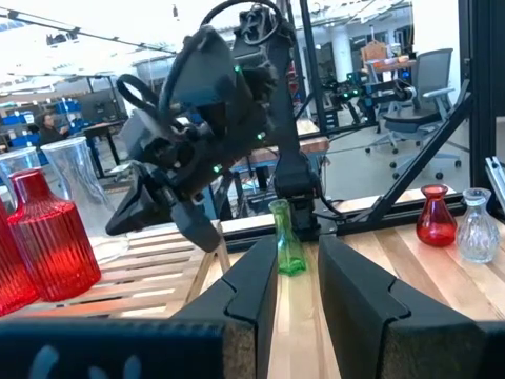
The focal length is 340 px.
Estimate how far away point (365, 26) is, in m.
4.783
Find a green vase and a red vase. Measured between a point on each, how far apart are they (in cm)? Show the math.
Green vase: pixel (290, 247), depth: about 61.5 cm
Red vase: pixel (44, 220), depth: about 31.6 cm
Offset across the image: about 25.8 cm
Depth offset = 61.5 - 31.6 = 29.9 cm
Distance = sqrt(offset across the image^2 + depth offset^2) = sqrt(25.8^2 + 29.9^2) = 39.5 cm
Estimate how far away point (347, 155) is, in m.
4.378
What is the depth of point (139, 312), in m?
0.290
